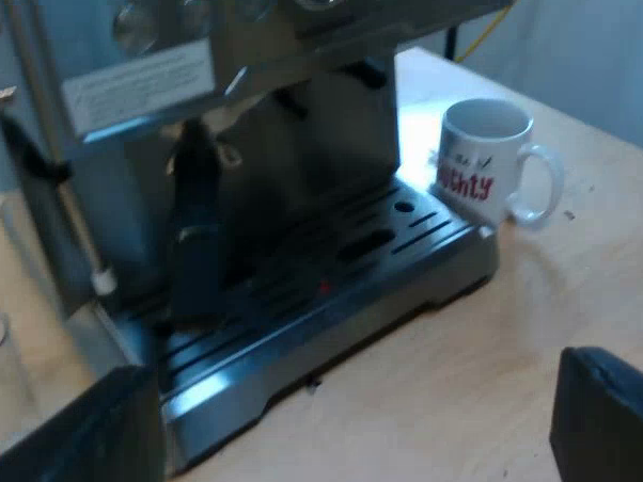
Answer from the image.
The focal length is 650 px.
- From the camera's point of view, which is nearer: the white mug near (x=487, y=159) or the surface at (x=581, y=50)?
= white mug near (x=487, y=159)
- Report the depth value at the surface at (x=58, y=217). Measure in meters. Just the number.
= 0.427
- Can you estimate how far the white mug near (x=487, y=159) is from the surface at (x=77, y=339), in meters? Just the number.
= 0.361
- the surface at (x=217, y=188) vs the surface at (x=64, y=276), which is further away
= surface at (x=64, y=276)
